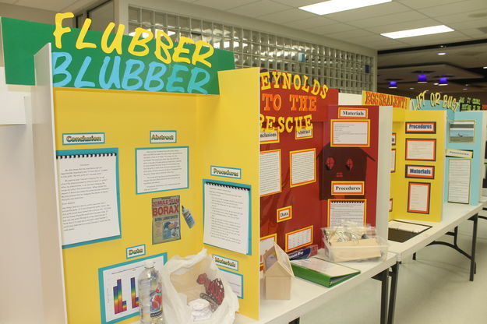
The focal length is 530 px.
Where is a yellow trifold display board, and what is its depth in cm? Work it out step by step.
Pixel: (205, 160)
Endpoints: (107, 321), (224, 71)
Apparent size = sqrt((224 - 107)**2 + (321 - 71)**2) = 276 px
Real size ~ 98.7 cm
Distance from the camera = focal length * real size / apparent size = 530 * 98.7 / 276 = 189.5 cm
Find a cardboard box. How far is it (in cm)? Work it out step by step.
Pixel: (277, 274)
Endpoints: (275, 243), (279, 298)
Apparent size = sqrt((279 - 275)**2 + (298 - 243)**2) = 55 px
Real size ~ 21.3 cm
Distance from the camera = focal length * real size / apparent size = 530 * 21.3 / 55 = 205.3 cm
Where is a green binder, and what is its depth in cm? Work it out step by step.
Pixel: (322, 271)
Endpoints: (291, 265), (358, 273)
Apparent size = sqrt((358 - 291)**2 + (273 - 265)**2) = 67 px
Real size ~ 28.7 cm
Distance from the camera = focal length * real size / apparent size = 530 * 28.7 / 67 = 227.0 cm
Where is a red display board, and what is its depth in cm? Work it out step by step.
Pixel: (313, 161)
Endpoints: (308, 244), (316, 82)
Apparent size = sqrt((316 - 308)**2 + (244 - 82)**2) = 162 px
Real size ~ 75.0 cm
Distance from the camera = focal length * real size / apparent size = 530 * 75.0 / 162 = 245.4 cm
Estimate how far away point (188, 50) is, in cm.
185.8
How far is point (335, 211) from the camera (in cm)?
253.6
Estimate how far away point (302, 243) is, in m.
2.444
